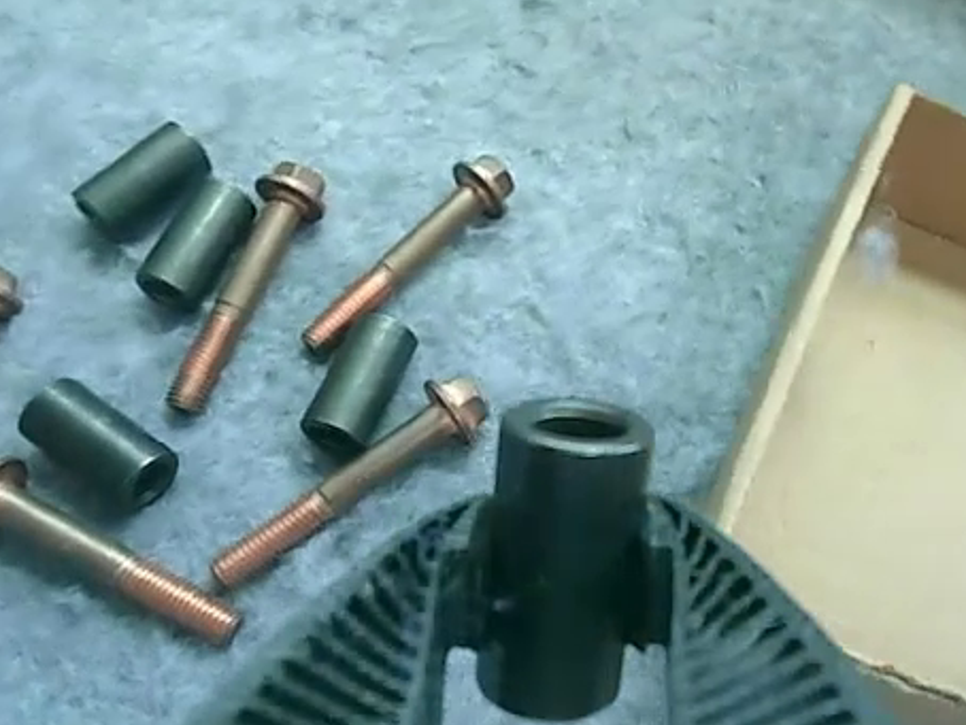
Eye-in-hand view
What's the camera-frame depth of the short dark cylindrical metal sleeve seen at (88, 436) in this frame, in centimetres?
~22.7 cm
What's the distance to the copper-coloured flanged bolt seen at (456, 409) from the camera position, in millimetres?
~242 mm
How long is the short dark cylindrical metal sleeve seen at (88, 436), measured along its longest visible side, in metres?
~0.036 m
